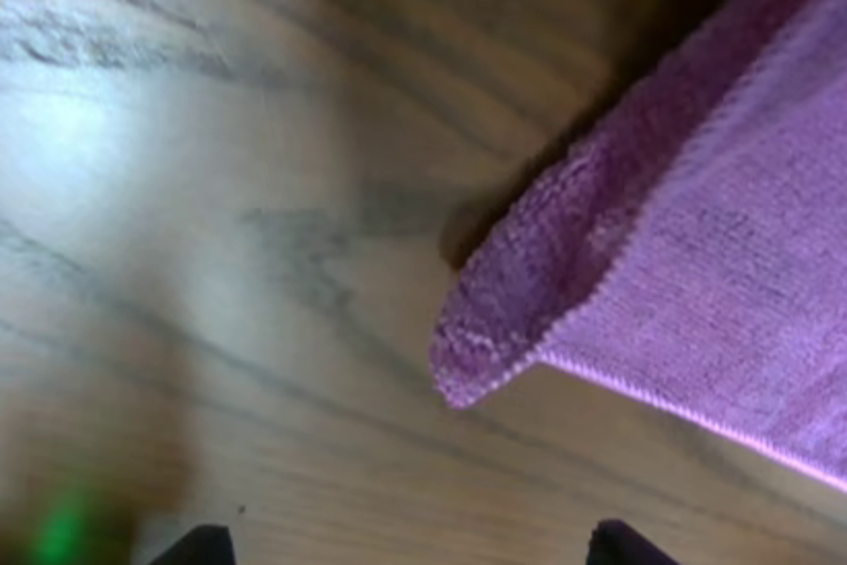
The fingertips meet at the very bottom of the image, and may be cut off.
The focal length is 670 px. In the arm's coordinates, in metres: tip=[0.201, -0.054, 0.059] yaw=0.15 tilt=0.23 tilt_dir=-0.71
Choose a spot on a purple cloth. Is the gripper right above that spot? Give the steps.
Purple cloth: at (771, 262)
Going straight down, the gripper lands at: (347, 276)
Error right in the picture ≈ 0.105 m
Error up in the picture ≈ -0.003 m
Picture right, in the arm's axes = (cos(yaw), sin(yaw)) = (cos(0.15), sin(0.15)) = (0.989, 0.149)
Picture up, in the arm's axes = (-sin(yaw), cos(yaw)) = (-0.149, 0.989)
Move = error right × picture right + error up × picture up = 0.105 × (0.989, 0.149) + (-0.003) × (-0.149, 0.989) = (0.104, 0.013) m
New position = tip + move = (0.201, -0.054) + (0.104, 0.013) = (0.305, -0.041) m
Distance to move = √(0.104² + 0.013²) = 0.105 m
Lined up (within 0.02 m)? 0.105 ≥ 0.02, so no
